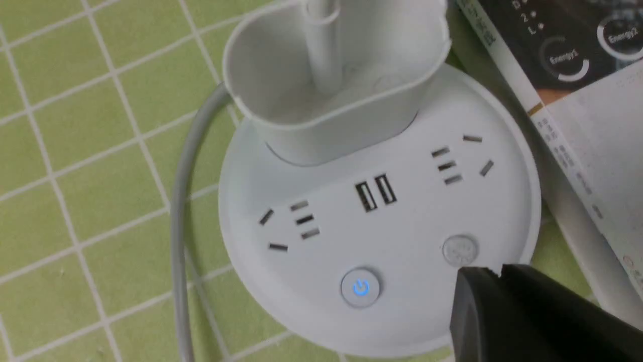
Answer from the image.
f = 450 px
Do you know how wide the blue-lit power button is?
1.5 centimetres.
